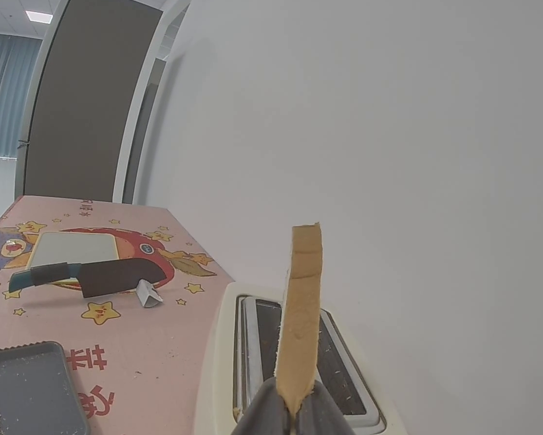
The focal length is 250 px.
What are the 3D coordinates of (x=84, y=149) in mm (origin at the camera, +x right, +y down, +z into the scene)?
(-892, -342, 1054)

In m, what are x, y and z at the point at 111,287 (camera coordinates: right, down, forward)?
(-0.288, 0.116, 0.399)

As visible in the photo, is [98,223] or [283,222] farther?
[98,223]

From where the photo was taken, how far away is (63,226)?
1.942 ft

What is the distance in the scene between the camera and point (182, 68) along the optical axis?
118.3cm

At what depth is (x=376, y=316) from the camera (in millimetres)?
319

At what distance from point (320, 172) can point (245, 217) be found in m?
0.236

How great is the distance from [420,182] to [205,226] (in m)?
0.618

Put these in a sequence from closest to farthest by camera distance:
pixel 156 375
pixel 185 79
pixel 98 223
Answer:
pixel 156 375 → pixel 98 223 → pixel 185 79

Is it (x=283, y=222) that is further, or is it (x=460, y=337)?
(x=283, y=222)

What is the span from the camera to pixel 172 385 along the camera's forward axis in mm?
262

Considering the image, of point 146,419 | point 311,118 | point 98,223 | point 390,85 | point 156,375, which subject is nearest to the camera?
point 146,419

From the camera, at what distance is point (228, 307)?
0.203 m

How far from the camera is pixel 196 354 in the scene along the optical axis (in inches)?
12.79

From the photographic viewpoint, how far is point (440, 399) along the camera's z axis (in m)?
0.230

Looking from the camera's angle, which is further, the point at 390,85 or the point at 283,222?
the point at 283,222

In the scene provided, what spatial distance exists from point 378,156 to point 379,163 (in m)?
0.011

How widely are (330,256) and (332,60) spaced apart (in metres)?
0.376

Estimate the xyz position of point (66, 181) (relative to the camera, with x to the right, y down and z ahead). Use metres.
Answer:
(-0.983, -0.198, 1.039)

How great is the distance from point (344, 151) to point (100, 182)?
1217 mm

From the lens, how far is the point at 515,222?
7.87 inches

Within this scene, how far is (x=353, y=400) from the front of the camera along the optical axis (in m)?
0.132

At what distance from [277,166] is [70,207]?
0.728 meters
